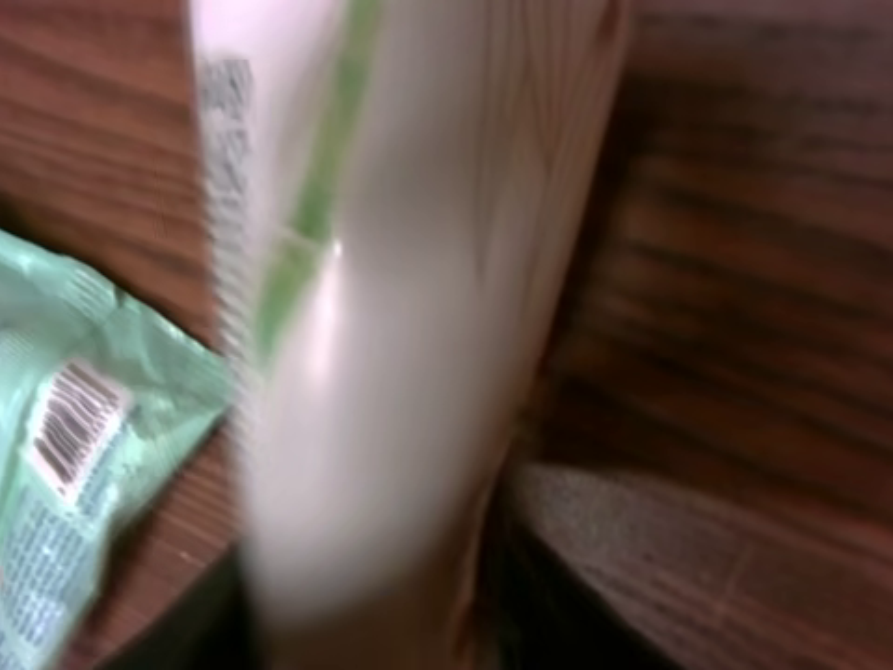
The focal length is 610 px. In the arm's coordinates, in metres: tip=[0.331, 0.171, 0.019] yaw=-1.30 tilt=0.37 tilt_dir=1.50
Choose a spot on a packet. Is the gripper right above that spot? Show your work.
Packet: pixel (38, 401)
Spot straight below the gripper: (383, 553)
Offset right in the image ≈ -0.079 m
Offset up in the image ≈ 0.011 m
Image right, in the arm's axes = (cos(yaw), sin(yaw)) = (cos(-1.30), sin(-1.30)) = (0.267, -0.964)
Image up, in the arm's axes = (-sin(yaw), cos(yaw)) = (0.964, 0.267)
Move = offset right × image right + offset up × image up = -0.079 × (0.267, -0.964) + 0.011 × (0.964, 0.267) = (-0.010, 0.079) m
Target = tip + move = (0.331, 0.171) + (-0.010, 0.079) = (0.321, 0.250) m
Length of the move = √((-0.010)² + 0.079²) = 0.080 m
Lined up (within 0.02 m)? 0.080 ≥ 0.02, so no
